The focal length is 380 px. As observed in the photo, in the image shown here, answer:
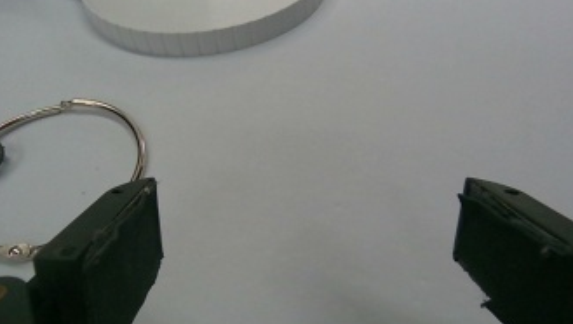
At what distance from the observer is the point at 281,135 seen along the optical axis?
7.11 inches

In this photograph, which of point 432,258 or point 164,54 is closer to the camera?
point 432,258

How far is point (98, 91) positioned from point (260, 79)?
0.289 feet

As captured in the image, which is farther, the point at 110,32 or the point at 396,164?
the point at 110,32

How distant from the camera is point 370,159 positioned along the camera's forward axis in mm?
171

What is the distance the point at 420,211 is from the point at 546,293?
0.084 metres

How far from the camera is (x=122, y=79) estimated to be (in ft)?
0.683

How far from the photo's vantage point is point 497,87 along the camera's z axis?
196 millimetres

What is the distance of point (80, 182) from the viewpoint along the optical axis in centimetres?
16.7

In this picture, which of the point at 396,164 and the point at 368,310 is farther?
the point at 396,164

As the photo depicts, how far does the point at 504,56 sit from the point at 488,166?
8.0 cm

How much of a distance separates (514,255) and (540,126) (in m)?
0.131

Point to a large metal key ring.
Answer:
(93,147)

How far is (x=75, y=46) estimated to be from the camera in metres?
0.229

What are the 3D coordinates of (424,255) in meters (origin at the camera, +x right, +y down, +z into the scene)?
(0.052, 0.035, 0.143)

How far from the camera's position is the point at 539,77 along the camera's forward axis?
0.657 feet

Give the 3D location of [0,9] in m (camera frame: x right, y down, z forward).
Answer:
(-0.198, -0.106, 0.258)

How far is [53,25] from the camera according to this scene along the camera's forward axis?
9.61 inches
